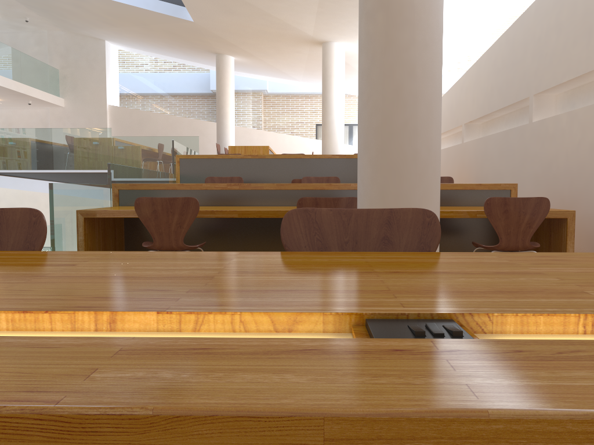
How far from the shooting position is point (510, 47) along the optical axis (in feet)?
18.0

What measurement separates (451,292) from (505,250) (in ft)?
8.98

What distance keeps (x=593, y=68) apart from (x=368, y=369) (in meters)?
4.36

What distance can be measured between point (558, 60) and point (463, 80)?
2763 mm

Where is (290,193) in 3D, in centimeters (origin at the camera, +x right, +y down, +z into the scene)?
(-5, -23, 406)

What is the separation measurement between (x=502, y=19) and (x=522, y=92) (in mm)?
1389

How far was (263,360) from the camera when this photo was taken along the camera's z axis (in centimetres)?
38

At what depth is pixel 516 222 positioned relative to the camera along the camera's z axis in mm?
3066

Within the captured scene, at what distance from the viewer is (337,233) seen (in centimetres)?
127

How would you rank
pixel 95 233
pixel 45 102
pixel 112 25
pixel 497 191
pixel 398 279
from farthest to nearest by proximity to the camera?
1. pixel 45 102
2. pixel 112 25
3. pixel 497 191
4. pixel 95 233
5. pixel 398 279

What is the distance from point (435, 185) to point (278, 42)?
8155mm

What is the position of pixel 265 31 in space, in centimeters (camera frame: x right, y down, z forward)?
(-56, -347, 933)

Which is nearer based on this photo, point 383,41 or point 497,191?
point 383,41

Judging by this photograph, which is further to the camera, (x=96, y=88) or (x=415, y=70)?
(x=96, y=88)

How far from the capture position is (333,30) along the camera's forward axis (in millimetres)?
8725

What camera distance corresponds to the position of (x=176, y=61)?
45.8ft

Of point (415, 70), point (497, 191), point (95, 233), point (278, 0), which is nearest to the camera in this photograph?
point (415, 70)

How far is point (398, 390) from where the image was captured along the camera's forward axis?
1.08 ft

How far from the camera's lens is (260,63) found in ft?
39.8

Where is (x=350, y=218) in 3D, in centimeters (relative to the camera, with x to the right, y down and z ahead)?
(13, -1, 127)

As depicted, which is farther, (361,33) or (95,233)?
(95,233)

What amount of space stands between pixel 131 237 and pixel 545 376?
398cm

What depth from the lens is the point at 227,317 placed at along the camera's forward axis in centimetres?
54
